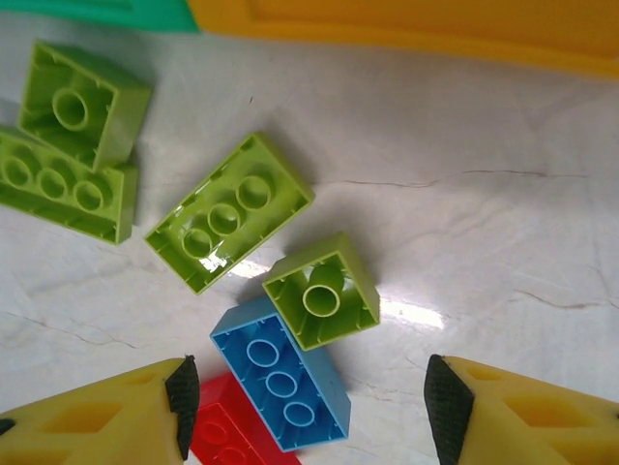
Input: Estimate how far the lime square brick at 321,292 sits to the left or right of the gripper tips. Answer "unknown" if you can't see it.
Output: 0.2 in right.
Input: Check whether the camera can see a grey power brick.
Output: No.
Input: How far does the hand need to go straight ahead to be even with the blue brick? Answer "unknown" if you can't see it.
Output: Around 1.7 in.
